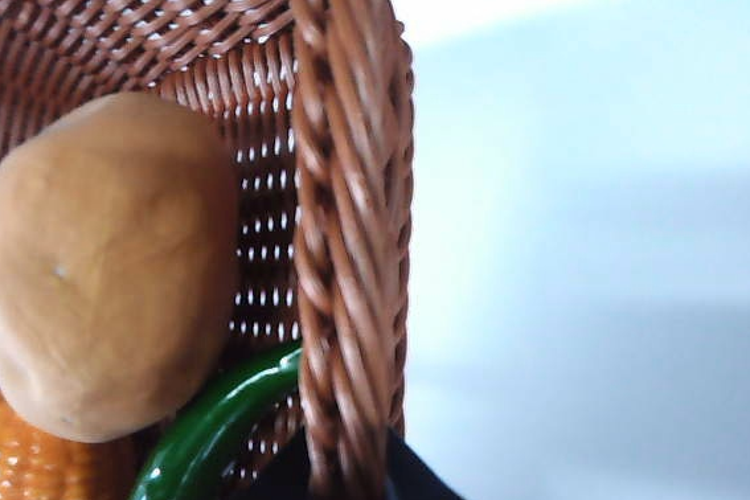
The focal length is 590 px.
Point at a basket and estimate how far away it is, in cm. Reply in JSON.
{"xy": [303, 78], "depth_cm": 9.9}
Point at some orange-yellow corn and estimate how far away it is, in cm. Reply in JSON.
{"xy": [36, 487], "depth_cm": 16.6}
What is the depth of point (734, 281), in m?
0.235
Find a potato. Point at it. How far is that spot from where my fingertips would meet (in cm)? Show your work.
Where the fingertips would meet: pixel (350, 457), depth ≈ 12.3 cm
Potato: pixel (103, 262), depth ≈ 13.7 cm
Ahead = object depth - fingertip depth = 13.7 - 12.3 = 1.4 cm
Right of the fingertips ≈ -5.6 cm
Down from the fingertips ≈ -4.1 cm
Distance = √(ahead² + right² + down²) = √(1.4² + (-5.6)² + (-4.1)²) = 7.1 cm
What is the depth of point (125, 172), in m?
0.140
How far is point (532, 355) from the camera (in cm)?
26.9
